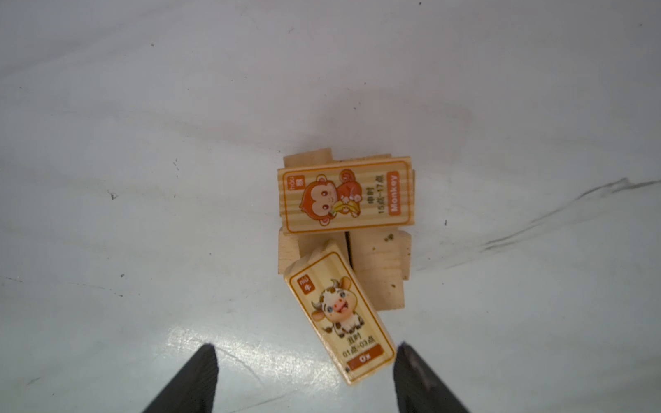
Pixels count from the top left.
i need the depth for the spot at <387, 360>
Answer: 13.7 centimetres.
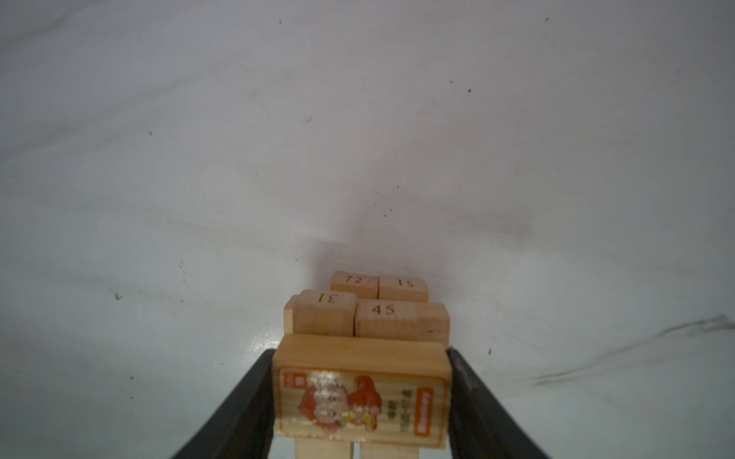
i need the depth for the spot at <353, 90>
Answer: 12.9 centimetres.
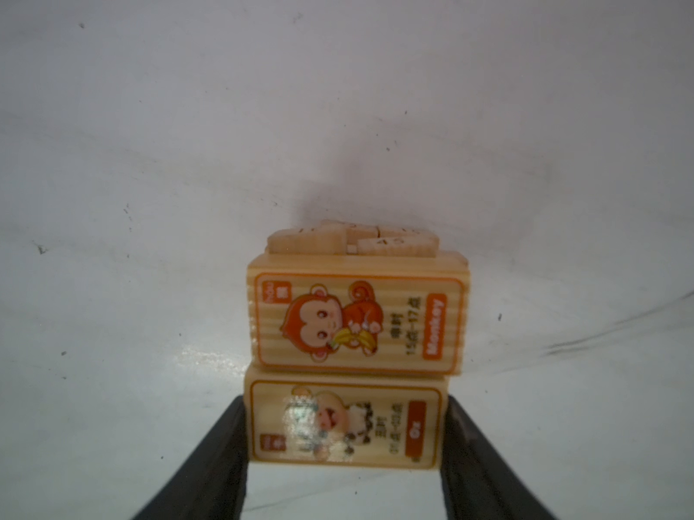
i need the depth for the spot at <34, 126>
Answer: 12.5 centimetres.
